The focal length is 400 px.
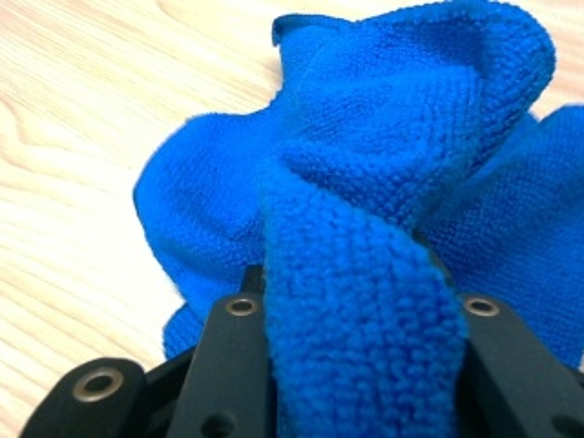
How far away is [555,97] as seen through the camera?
0.171m

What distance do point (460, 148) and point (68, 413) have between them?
0.085 metres

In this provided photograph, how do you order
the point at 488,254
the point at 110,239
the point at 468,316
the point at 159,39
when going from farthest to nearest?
the point at 159,39, the point at 110,239, the point at 488,254, the point at 468,316

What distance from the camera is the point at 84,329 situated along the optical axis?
0.134 m

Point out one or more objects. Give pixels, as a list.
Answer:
- blue cloth (358, 320)

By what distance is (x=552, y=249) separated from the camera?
0.112m

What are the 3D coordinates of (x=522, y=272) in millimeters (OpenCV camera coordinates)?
(64, 15, 108)

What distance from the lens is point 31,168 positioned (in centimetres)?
17.1

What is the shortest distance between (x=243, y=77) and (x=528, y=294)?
0.498 feet

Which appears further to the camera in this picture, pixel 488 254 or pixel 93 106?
pixel 93 106

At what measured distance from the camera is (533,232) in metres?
0.113

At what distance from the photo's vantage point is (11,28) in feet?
0.742

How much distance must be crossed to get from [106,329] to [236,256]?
0.056m

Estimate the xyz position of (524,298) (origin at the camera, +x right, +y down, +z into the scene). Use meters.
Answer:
(0.062, 0.021, 0.103)

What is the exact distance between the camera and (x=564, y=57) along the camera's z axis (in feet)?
0.603

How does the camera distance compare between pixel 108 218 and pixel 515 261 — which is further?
pixel 108 218

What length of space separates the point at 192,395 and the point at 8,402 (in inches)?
4.12

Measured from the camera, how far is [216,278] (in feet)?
0.389
